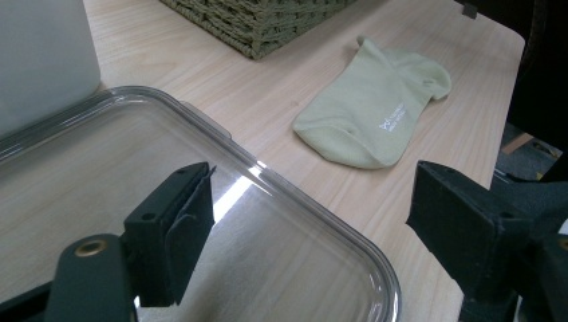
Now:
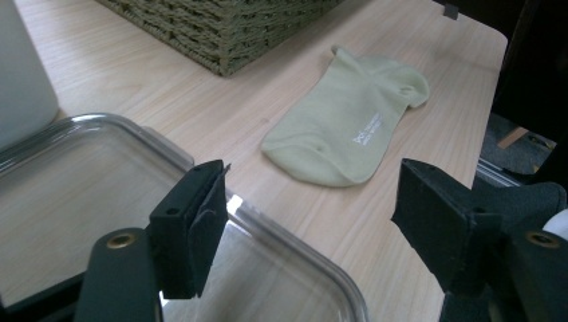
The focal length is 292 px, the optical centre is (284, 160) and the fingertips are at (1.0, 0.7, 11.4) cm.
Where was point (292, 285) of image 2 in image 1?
[326, 256]
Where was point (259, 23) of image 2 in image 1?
[290, 9]
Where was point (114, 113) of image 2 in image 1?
[153, 87]
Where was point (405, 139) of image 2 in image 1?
[428, 128]
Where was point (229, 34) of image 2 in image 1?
[265, 17]
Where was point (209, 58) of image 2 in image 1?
[241, 41]
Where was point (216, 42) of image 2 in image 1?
[250, 24]
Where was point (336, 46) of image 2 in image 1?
[362, 36]
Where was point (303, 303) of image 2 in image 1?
[336, 274]
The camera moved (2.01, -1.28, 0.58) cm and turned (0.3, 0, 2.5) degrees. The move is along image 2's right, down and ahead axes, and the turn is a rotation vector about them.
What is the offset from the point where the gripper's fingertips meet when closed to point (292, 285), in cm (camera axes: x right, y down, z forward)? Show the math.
In image 1: (326, 256)
Lens distortion: small
Corrected for the turn = (326, 256) rotated by (-0.3, 0, -2.5) degrees = (330, 256)
Parallax in x = 330 - 292 = 38 px
Pixels from centre = 330 - 284 = 46 px
Depth = (focal length × move right - pixels from centre × move ahead) / parallax = (292 × 2.01 - 46 × 0.58) / 38 = (586.92 - 26.68) / 38 = 560.24 / 38 = 14.7 cm
Right of the camera = (x - centre x) × depth / focal length = (292 - 284) × 14.7 / 292 = 0.4 cm
Down from the camera = (y - centre y) × depth / focal length = (285 - 160) × 14.7 / 292 = 6.3 cm
Offset = (right, down, depth) - fingertips = (0.4, 6.3, 14.7) - (1.0, 0.7, 11.4) = (-0.6, 5.6, 3.3) cm
Would the fingertips close on that exact spot? no
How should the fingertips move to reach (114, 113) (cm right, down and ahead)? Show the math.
In image 1: (153, 87)
Lens distortion: small
Corrected for the turn = (153, 87) rotated by (-0.3, 0, -2.5) degrees = (150, 94)
Parallax in x = 150 - 114 = 36 px
Pixels from centre = 150 - 284 = -134 px
Depth = (focal length × move right - pixels from centre × move ahead) / parallax = (292 × 2.01 - (-134) × 0.58) / 36 = (586.92 - (-77.72)) / 36 = 664.64 / 36 = 18.5 cm
Right of the camera = (x - centre x) × depth / focal length = (114 - 284) × 18.5 / 292 = -10.8 cm
Down from the camera = (y - centre y) × depth / focal length = (113 - 160) × 18.5 / 292 = -3.0 cm
Offset = (right, down, depth) - fingertips = (-10.8, -3.0, 18.5) - (1.0, 0.7, 11.4) = (-11.8, -3.7, 7.1) cm
Would the fingertips close on that exact spot? no
